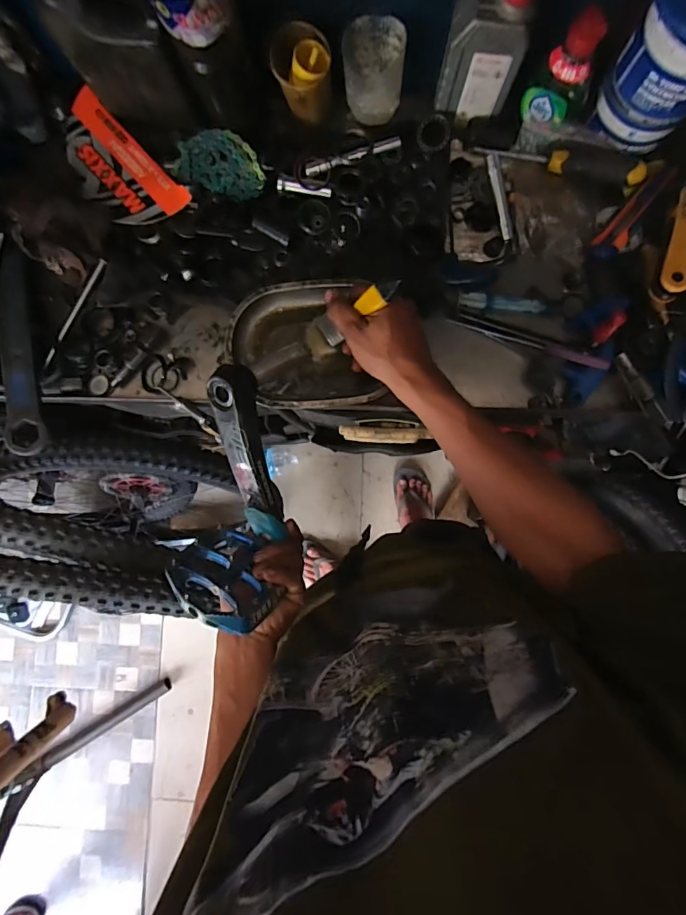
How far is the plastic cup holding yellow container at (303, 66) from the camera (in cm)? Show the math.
Endpoints: (302, 21), (304, 122)
Real span ≈ 12.0 cm
Span in pixels = √((304 - 302)² + (122 - 21)²) = 101 px
Focal length ≈ 450 px
Depth = focal length × real span / span in pixels = 450 × 12.0 / 101 = 53.5 cm
